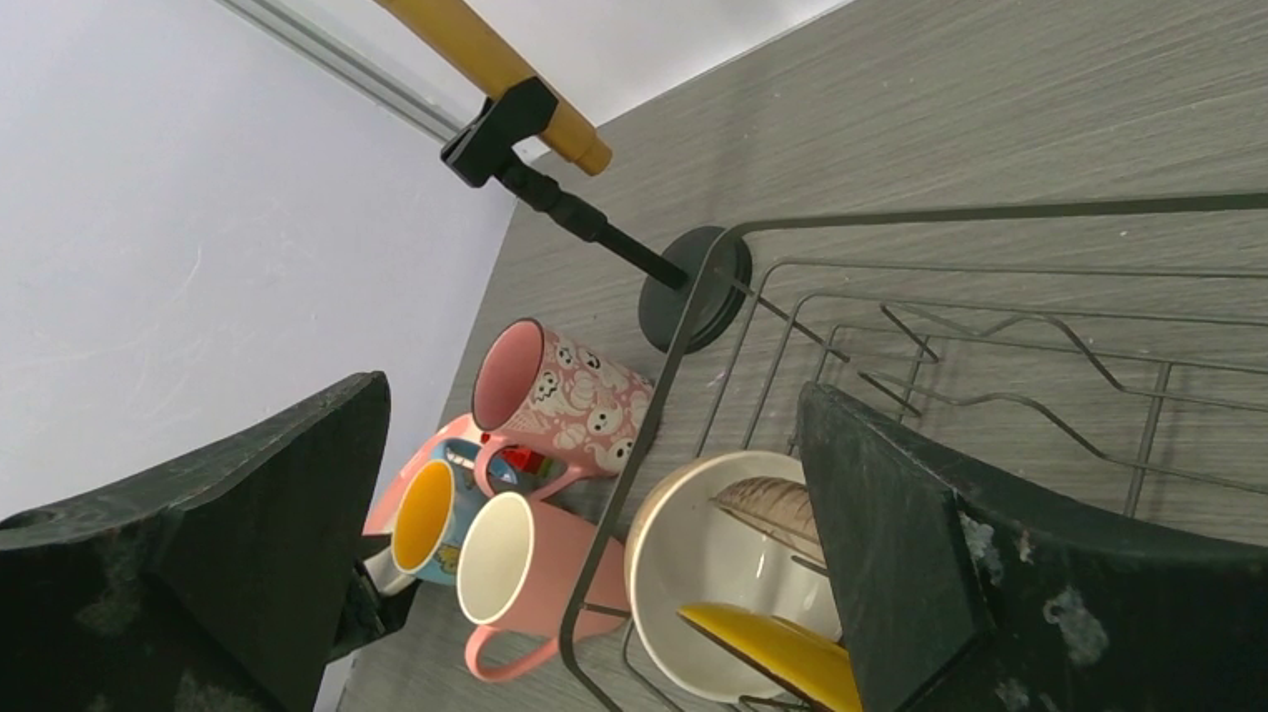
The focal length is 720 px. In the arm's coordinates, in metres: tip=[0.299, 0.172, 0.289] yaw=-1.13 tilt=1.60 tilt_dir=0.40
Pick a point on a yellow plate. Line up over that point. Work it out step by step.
Yellow plate: pixel (781, 649)
Where the gripper would land: (1103, 666)
Gap right in the picture ≈ -0.044 m
Gap up in the picture ≈ -0.014 m (measured parallel to the ground, though from here the point appears above the landing spot)
Picture right, in the arm's axes = (cos(yaw), sin(yaw)) = (cos(-1.13), sin(-1.13)) = (0.427, -0.904)
Picture up, in the arm's axes = (-sin(yaw), cos(yaw)) = (0.904, 0.427)
Move = gap right · picture right + gap up · picture up = -0.044 · (0.427, -0.904) + (-0.014) · (0.904, 0.427) = (-0.031, 0.034) m
New position = tip + move = (0.299, 0.172) + (-0.031, 0.034) = (0.268, 0.206) m
Length of the move = √((-0.031)² + 0.034²) = 0.046 m
Lined up to begin with (within 0.02 m)? 0.046 ≥ 0.02, so no
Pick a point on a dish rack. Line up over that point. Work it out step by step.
Dish rack: pixel (889, 353)
Where the gripper would land: (1103, 666)
Gap right in the picture ≈ -0.038 m
Gap up in the picture ≈ 0.180 m
Picture right, in the arm's axes = (cos(yaw), sin(yaw)) = (cos(-1.13), sin(-1.13)) = (0.427, -0.904)
Picture up, in the arm's axes = (-sin(yaw), cos(yaw)) = (0.904, 0.427)
Move = gap right · picture right + gap up · picture up = -0.038 · (0.427, -0.904) + 0.180 · (0.904, 0.427) = (0.146, 0.111) m
New position = tip + move = (0.299, 0.172) + (0.146, 0.111) = (0.445, 0.283) m
Length of the move = √(0.146² + 0.111²) = 0.183 m
Lined up to begin with (within 0.02 m)? 0.183 ≥ 0.02, so no
